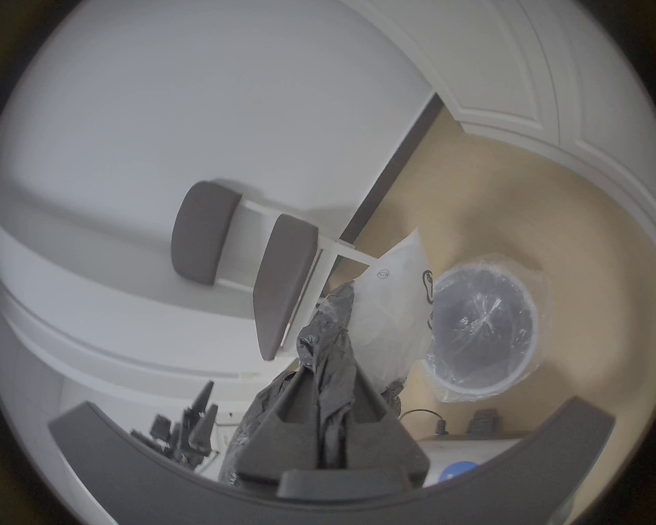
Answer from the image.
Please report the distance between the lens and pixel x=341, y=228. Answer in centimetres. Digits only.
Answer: 87.6
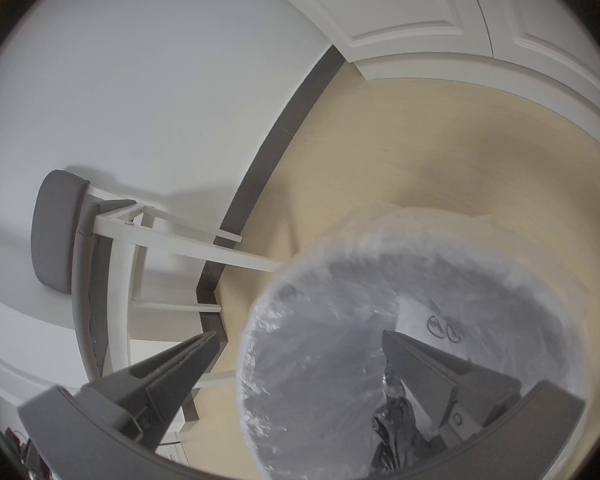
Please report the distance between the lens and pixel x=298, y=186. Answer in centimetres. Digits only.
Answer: 53.4
